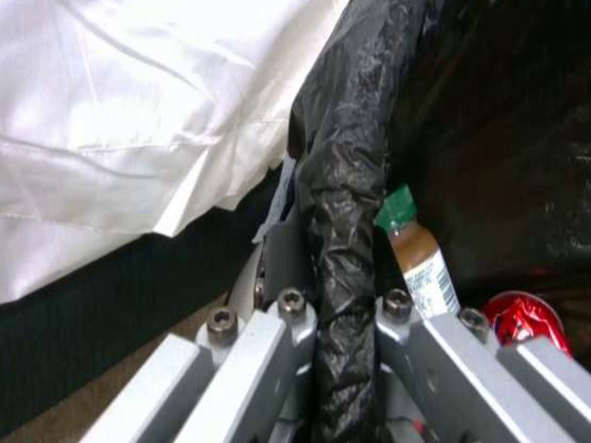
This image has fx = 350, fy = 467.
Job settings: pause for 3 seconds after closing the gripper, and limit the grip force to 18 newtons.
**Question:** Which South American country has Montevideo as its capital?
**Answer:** Uruguay

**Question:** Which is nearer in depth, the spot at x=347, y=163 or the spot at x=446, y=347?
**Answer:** the spot at x=446, y=347

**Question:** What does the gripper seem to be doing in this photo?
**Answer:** It seems to be gripping a bunched-up part of a thin black plastic bag.

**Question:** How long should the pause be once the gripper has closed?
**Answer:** 3 seconds

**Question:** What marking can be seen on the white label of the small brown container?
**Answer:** It has a barcode with dark stripes.

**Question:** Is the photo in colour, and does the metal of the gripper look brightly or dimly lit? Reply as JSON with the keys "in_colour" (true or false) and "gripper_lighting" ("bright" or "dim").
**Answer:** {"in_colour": true, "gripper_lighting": "bright"}

